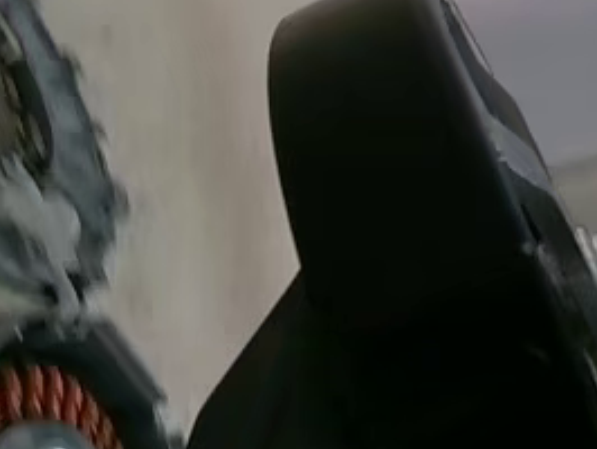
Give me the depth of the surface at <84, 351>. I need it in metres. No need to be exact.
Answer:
0.17 metres
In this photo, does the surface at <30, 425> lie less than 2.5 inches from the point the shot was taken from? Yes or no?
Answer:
No
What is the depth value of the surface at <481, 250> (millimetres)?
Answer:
66 millimetres
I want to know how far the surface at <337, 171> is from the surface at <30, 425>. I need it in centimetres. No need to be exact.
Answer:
9 centimetres
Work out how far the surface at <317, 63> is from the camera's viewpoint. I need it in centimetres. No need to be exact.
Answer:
8 centimetres
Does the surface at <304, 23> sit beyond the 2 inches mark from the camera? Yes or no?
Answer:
Yes
